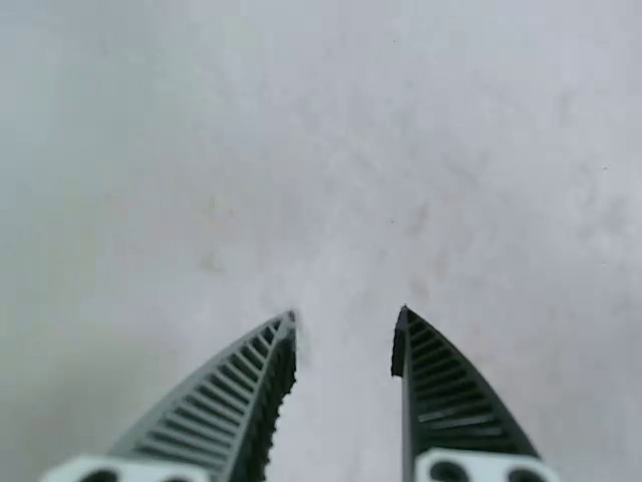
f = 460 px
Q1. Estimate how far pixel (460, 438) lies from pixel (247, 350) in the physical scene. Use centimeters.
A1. 5 centimetres

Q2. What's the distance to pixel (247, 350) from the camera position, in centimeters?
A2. 11 centimetres

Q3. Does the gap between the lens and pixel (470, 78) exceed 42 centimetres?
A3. no

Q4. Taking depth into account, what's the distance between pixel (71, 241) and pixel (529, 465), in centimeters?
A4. 17 centimetres

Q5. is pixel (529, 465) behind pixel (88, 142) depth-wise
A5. no

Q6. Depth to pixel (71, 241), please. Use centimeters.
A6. 18 centimetres

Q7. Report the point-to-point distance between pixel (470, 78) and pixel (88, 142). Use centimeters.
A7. 15 centimetres

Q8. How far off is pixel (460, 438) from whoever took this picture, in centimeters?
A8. 8 centimetres

